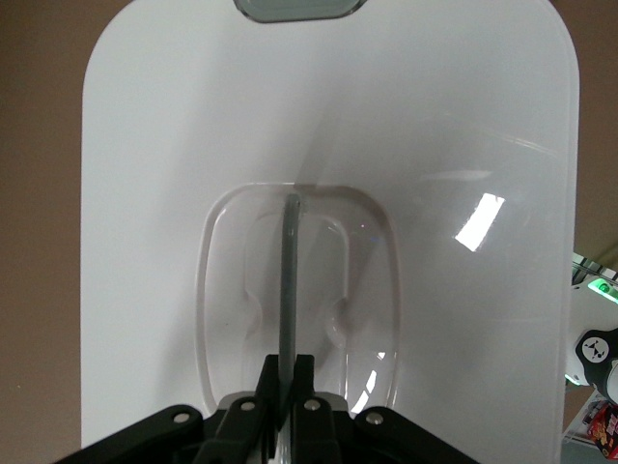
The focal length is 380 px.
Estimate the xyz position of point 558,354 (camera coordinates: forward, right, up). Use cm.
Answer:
(20.7, 13.8, -6.6)

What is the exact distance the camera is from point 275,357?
157 millimetres

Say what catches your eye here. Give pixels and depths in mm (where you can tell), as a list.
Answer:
- clear recessed handle (290, 280)
- lid (174, 193): 222 mm

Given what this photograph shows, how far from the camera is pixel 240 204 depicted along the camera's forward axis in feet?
0.738

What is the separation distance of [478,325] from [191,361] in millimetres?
171

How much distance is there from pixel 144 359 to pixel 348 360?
0.122m

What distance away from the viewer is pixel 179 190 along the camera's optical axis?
22.2 centimetres

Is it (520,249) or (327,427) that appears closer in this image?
(327,427)

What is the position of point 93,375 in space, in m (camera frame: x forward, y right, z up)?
(0.218, -0.128, -0.082)

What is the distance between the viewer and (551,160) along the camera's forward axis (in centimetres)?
19.6

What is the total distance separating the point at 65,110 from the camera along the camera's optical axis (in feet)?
1.461

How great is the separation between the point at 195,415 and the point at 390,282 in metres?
0.143

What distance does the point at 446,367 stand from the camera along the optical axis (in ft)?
0.724

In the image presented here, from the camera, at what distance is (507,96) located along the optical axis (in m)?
0.195

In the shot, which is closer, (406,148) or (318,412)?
(318,412)

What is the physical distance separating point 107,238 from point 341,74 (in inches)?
6.38

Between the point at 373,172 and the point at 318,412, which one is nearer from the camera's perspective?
the point at 318,412

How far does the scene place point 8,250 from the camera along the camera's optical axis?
48.3cm
